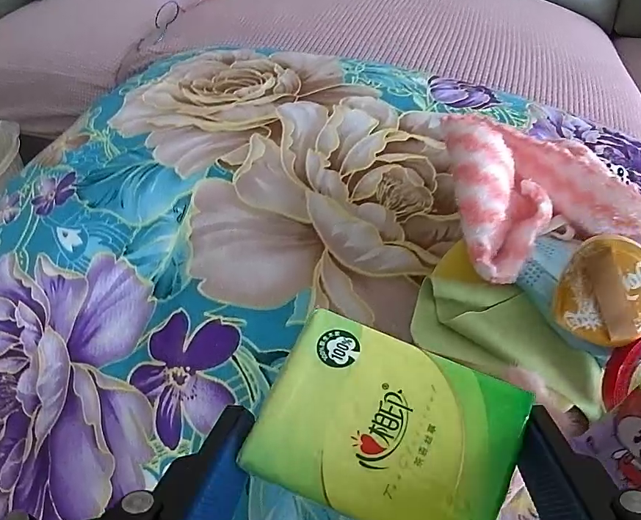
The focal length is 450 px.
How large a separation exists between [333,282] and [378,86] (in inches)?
9.34

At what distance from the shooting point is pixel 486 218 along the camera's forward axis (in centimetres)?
18.5

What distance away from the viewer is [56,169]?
1.120 ft

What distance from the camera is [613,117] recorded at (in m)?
0.429

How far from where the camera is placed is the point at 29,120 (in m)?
0.739

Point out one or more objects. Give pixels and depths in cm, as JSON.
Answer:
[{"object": "green tissue pack", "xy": [383, 444], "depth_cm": 9.6}]

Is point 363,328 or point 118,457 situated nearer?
point 363,328

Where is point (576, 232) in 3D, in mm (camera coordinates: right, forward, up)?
(127, 199, 16)

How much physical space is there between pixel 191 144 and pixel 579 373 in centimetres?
31.3

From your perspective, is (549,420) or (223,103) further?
(223,103)

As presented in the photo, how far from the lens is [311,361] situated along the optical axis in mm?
110

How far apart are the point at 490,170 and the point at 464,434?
13.9cm

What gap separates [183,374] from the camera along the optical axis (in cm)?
22.4

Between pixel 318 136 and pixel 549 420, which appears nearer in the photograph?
pixel 549 420

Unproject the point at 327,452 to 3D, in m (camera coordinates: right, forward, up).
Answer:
(0.001, 0.096, -0.043)

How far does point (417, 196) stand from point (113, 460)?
0.253 m

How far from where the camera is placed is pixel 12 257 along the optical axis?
0.277m

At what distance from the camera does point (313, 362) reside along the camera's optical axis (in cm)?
11.0
